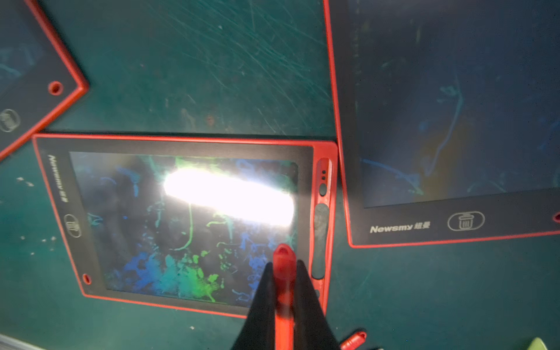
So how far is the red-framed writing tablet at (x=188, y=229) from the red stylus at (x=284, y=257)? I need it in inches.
4.1 in.

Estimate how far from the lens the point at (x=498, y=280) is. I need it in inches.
5.4 in.

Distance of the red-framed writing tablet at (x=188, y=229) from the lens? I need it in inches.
6.1 in.

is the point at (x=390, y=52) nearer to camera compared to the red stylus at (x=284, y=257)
No.

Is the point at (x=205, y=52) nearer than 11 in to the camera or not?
Yes.

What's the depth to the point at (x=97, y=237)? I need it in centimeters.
16.9 cm.

